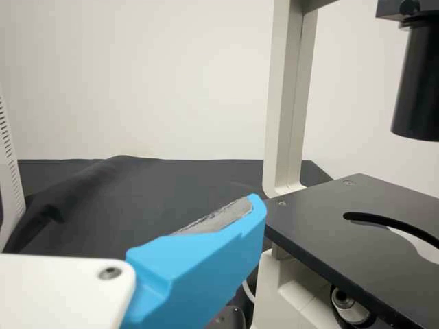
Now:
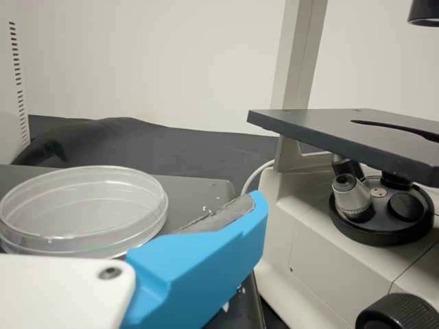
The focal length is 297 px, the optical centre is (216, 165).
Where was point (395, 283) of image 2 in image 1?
out of view
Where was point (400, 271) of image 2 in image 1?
out of view
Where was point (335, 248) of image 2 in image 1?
out of view
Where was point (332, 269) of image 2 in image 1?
out of view
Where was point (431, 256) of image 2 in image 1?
out of view
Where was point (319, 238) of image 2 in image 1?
out of view
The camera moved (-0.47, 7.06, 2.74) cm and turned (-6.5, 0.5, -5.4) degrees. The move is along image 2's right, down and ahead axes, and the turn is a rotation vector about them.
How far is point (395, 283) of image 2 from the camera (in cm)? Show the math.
In image 1: out of view, so can't triangulate
Depth ≈ 18.8 cm
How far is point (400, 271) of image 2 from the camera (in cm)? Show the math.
In image 1: out of view, so can't triangulate
Depth ≈ 19.4 cm
